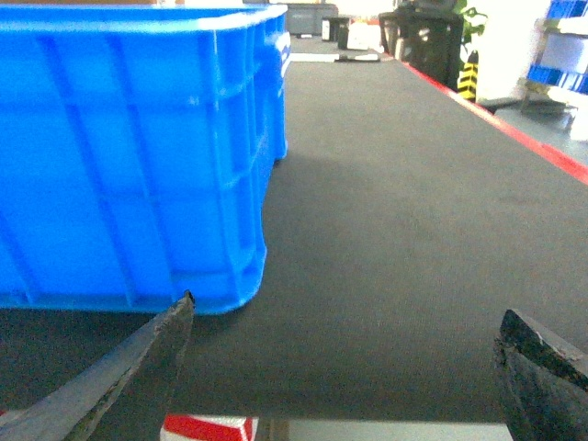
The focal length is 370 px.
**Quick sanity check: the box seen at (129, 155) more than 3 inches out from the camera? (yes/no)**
Yes

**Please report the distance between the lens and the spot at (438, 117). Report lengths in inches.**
27.5

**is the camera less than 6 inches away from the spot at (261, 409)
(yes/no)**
No

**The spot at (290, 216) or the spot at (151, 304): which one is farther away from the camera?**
spot at (290, 216)

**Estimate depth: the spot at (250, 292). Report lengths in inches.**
9.7

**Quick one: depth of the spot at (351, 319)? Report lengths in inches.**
9.5

